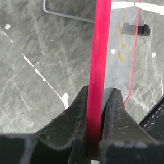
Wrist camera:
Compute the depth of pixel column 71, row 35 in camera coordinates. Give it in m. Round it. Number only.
0.36
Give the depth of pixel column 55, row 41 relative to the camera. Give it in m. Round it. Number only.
0.35
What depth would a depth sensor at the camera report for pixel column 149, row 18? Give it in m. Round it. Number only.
0.41
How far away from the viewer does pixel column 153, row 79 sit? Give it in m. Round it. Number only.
0.42
